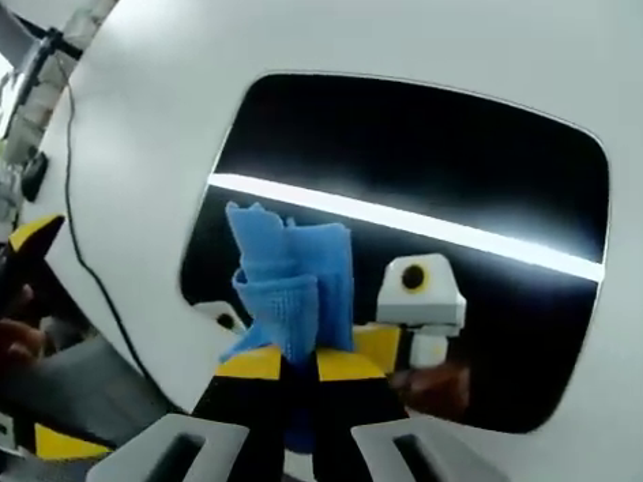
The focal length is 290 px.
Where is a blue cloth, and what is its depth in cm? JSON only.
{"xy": [292, 279], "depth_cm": 9.7}
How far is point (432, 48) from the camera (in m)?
0.137
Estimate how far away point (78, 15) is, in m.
2.443
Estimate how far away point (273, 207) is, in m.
0.158
